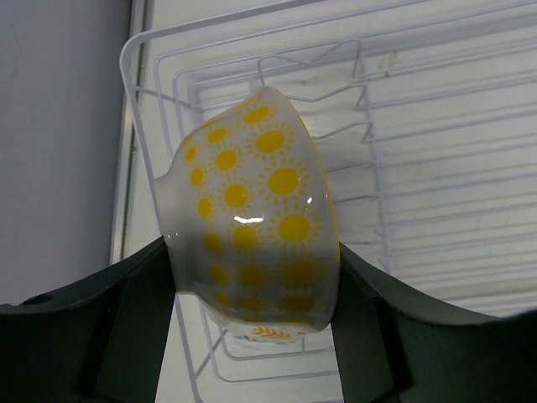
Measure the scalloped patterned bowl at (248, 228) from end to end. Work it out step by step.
Real span ≈ 9.1 cm
Endpoints: (220, 114), (278, 340)
Span in the image = √((278 − 220)² + (340 − 114)²) = 233 px
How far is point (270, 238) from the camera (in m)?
0.10
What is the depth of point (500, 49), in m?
0.32
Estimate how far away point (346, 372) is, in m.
0.11
